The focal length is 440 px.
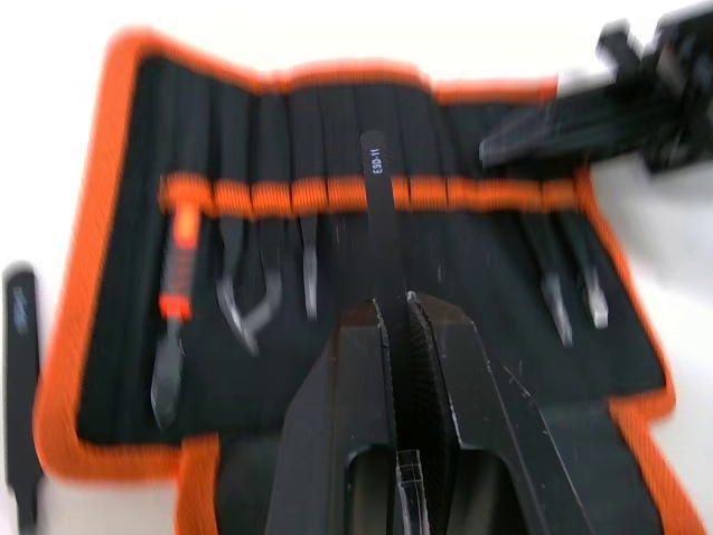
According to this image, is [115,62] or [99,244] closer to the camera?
[99,244]

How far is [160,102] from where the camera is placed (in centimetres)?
17.5

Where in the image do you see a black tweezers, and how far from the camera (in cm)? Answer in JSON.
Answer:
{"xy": [378, 213], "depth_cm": 10.8}

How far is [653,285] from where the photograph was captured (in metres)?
0.176

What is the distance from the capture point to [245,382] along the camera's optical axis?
13.4cm

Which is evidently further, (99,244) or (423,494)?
(99,244)

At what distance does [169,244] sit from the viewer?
14.9cm

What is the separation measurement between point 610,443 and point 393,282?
103mm

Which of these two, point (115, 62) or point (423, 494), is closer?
point (423, 494)

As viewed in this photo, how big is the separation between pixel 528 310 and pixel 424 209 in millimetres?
54

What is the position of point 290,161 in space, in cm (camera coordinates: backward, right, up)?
(-17.4, -2.6, 4.2)

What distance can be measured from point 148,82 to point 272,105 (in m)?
0.051

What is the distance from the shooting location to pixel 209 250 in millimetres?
152

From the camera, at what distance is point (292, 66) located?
0.640ft

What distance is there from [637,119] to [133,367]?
20.5 cm

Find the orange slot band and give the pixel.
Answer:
(452, 193)

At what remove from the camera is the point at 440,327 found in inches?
2.92

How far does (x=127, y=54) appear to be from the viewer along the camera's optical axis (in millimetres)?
183

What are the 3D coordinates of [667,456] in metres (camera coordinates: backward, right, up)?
(-0.149, 0.107, -0.065)
